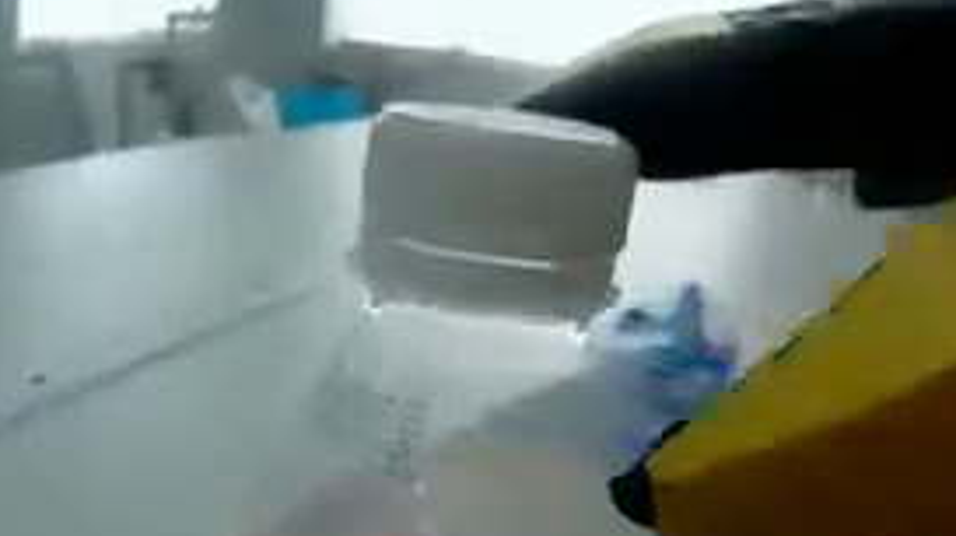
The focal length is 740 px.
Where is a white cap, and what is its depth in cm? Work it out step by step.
Position in the image: (495, 204)
Endpoints: (365, 191), (626, 223)
Size in pixels = sqrt((626 - 365)**2 + (223 - 191)**2) = 263 px
True size ~ 3.0 cm
Depth = focal length * true size / size in pixels = 740 * 3.0 / 263 = 8.4 cm
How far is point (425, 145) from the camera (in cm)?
7.7
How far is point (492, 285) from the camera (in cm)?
8.1
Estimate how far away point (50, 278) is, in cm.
50.7
